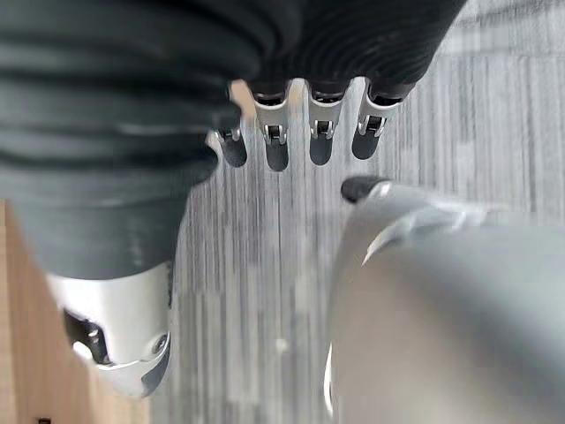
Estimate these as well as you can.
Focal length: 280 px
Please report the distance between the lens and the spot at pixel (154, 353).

8.3 centimeters

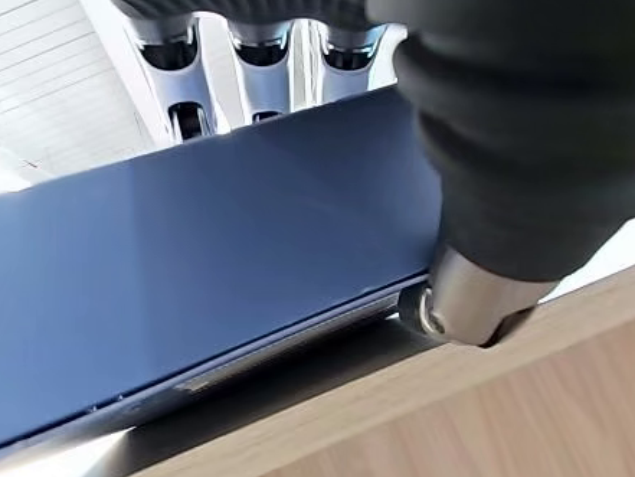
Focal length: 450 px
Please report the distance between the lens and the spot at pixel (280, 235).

9.7 centimeters

